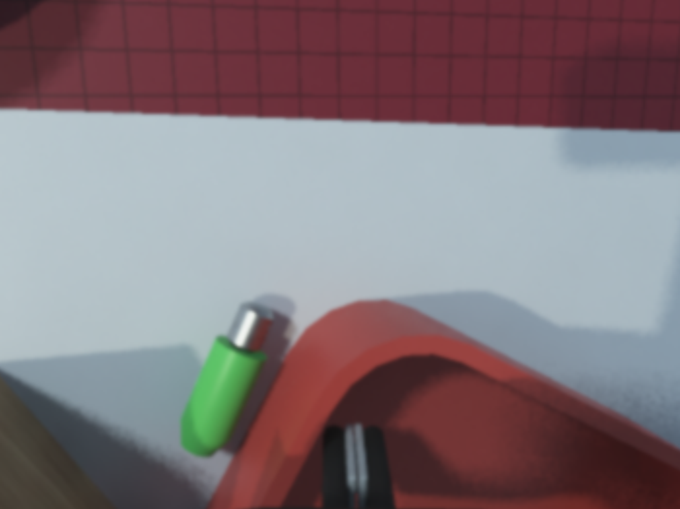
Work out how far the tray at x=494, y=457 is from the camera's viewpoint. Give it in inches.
The depth is 9 inches.

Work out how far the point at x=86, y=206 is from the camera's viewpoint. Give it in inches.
The depth is 7 inches.

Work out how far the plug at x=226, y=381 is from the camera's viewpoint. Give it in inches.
The depth is 7 inches.

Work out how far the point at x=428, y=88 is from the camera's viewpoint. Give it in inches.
The depth is 8 inches.

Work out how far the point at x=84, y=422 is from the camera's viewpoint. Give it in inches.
The depth is 7 inches.

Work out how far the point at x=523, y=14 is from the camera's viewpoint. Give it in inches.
The depth is 8 inches.

